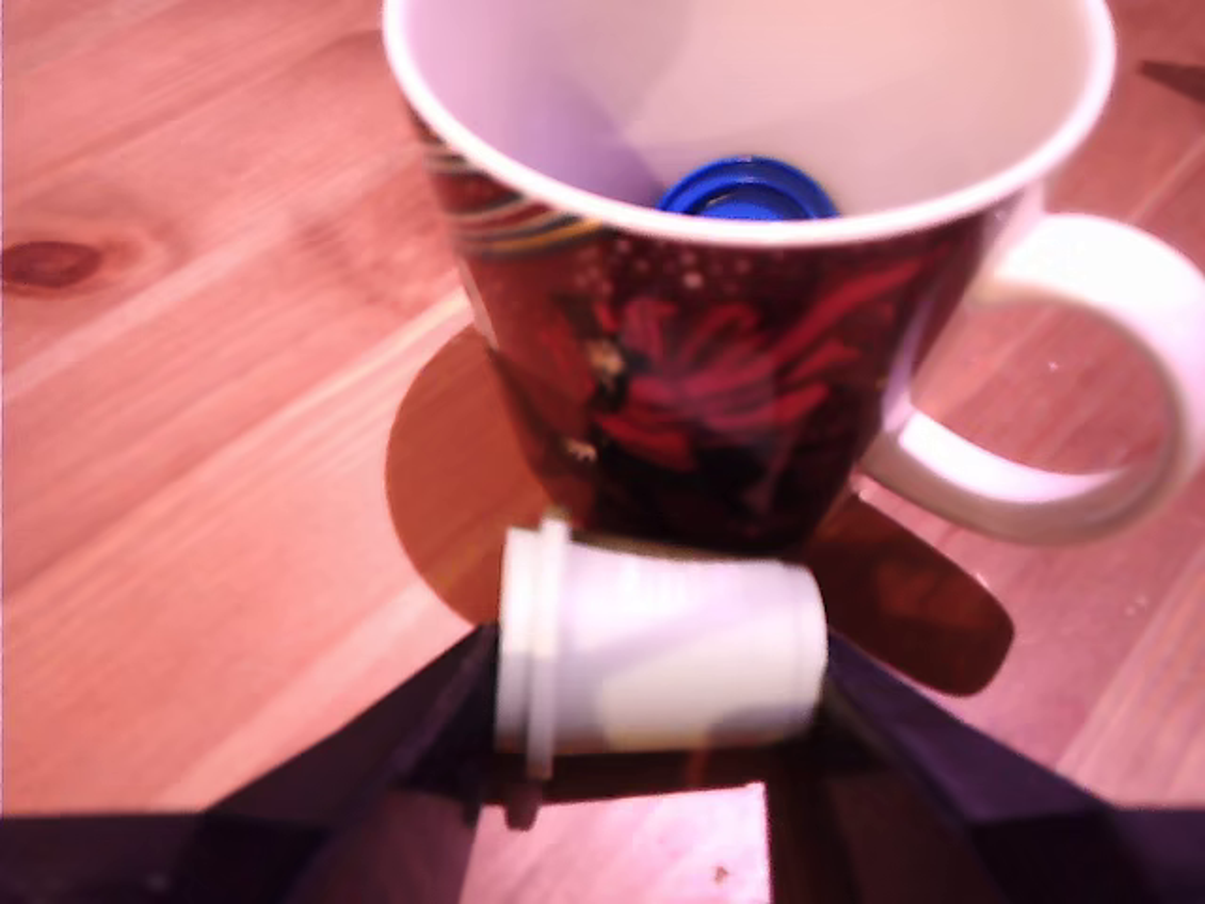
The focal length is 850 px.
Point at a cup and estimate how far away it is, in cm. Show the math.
Location: (629, 650)
Edges: (499, 646), (824, 661)
Size in the image = sqrt((824 - 499)^2 + (661 - 646)^2) = 325 px
Physical size ≈ 4.2 cm
Depth = focal length * physical size / size in the image = 850 * 4.2 / 325 = 11.0 cm
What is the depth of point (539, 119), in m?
0.143
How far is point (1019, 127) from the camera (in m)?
0.108
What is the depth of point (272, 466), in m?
0.164
